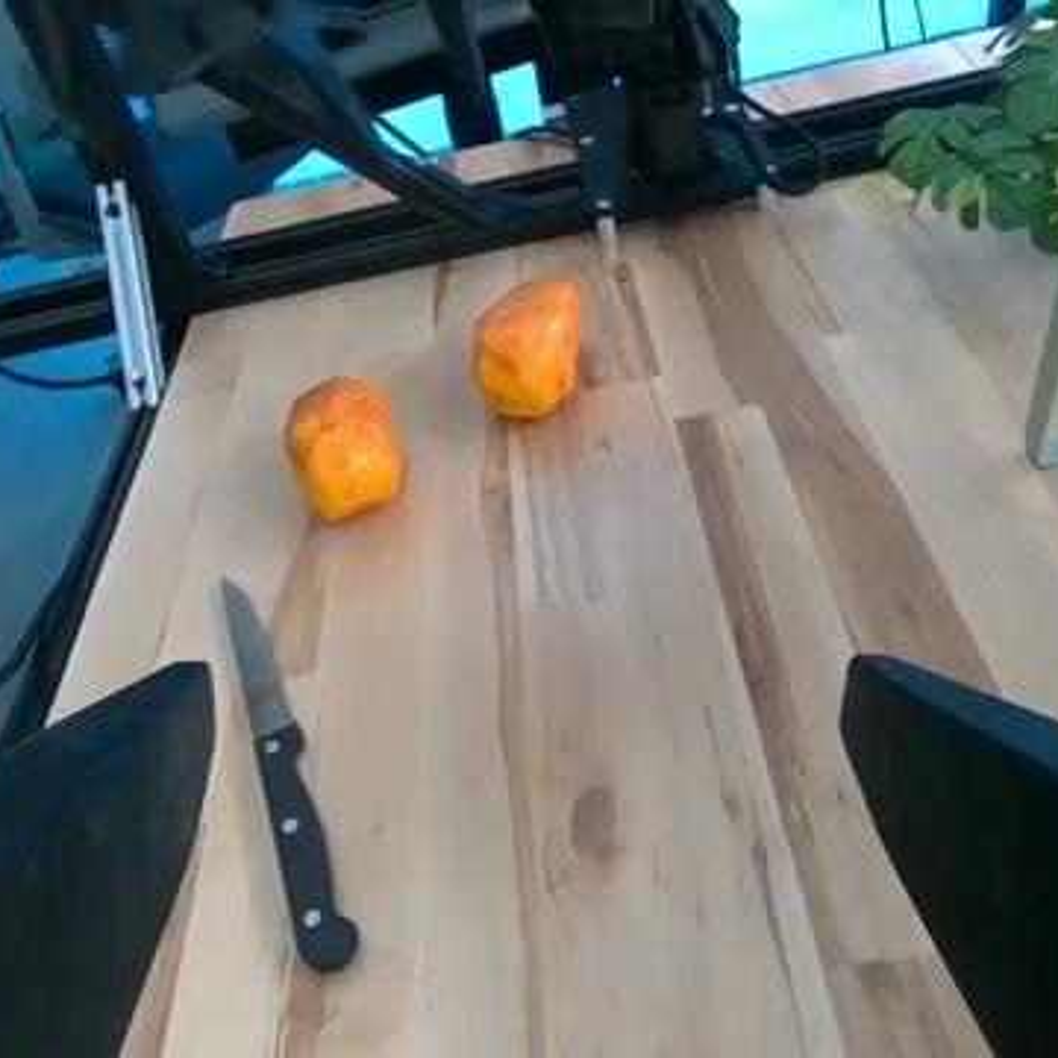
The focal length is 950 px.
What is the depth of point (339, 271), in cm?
68.9
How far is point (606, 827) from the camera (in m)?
0.34
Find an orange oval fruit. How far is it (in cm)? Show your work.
Position in the image: (342, 442)
Opposite edges: (321, 382), (364, 510)
Apparent size = sqrt((364 - 321)^2 + (510 - 382)^2) = 135 px
Actual size: about 7.3 cm
Distance = focal length * actual size / apparent size = 950 * 7.3 / 135 = 51.4 cm
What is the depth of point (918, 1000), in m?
0.28
